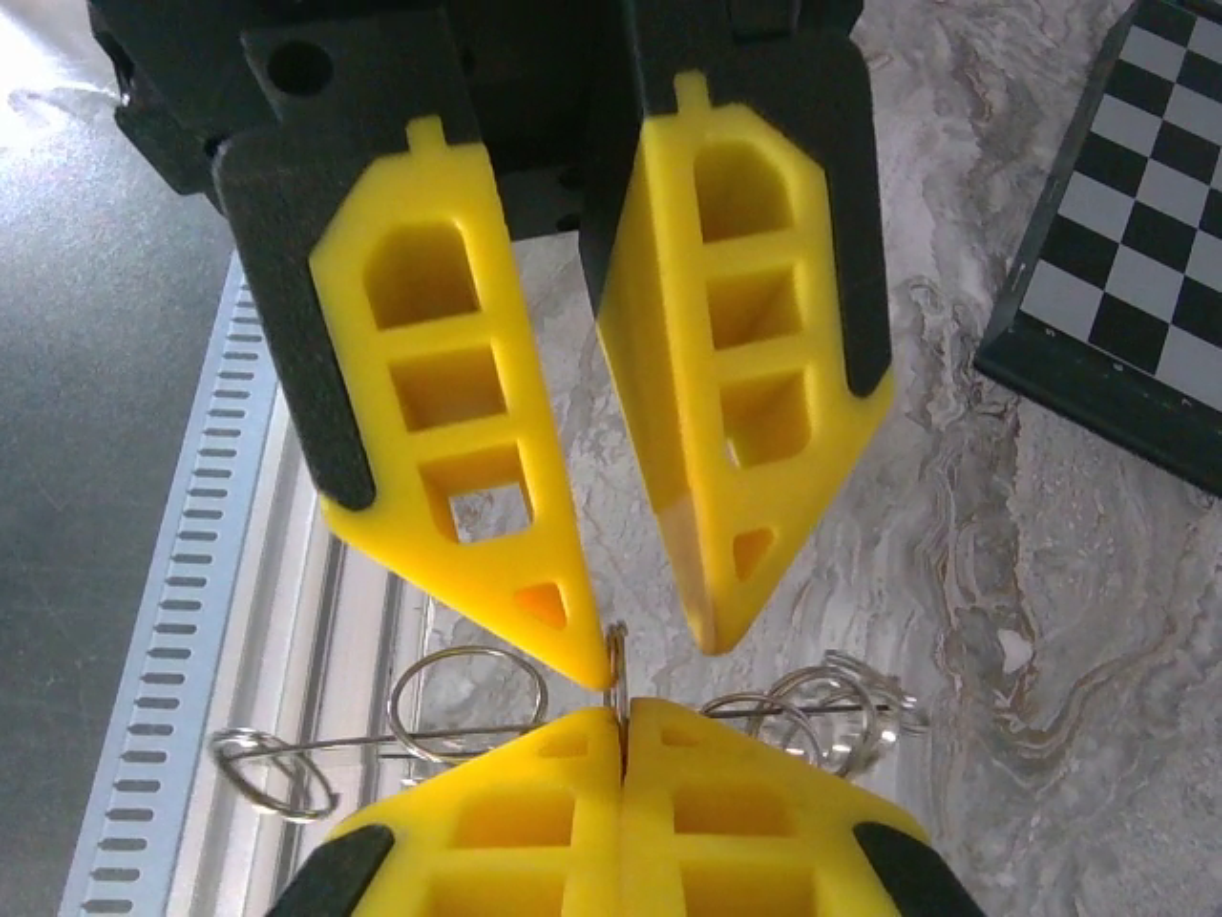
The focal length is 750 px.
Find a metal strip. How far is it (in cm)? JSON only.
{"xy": [121, 874], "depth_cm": 29.9}
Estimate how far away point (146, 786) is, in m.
0.312
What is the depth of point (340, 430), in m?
0.078
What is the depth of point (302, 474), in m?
0.371
